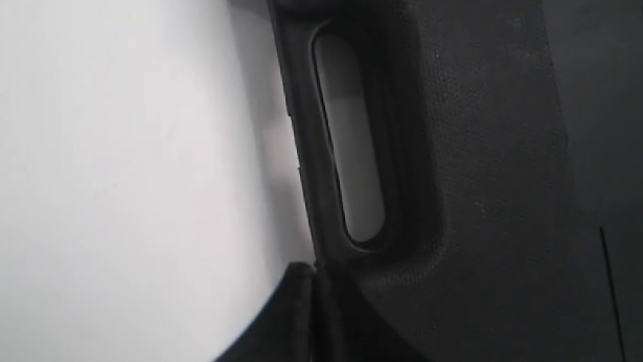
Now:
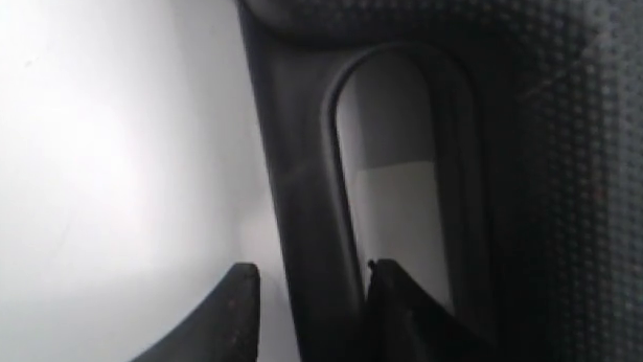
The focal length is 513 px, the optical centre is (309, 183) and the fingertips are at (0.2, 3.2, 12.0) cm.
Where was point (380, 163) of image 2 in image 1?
[337, 96]
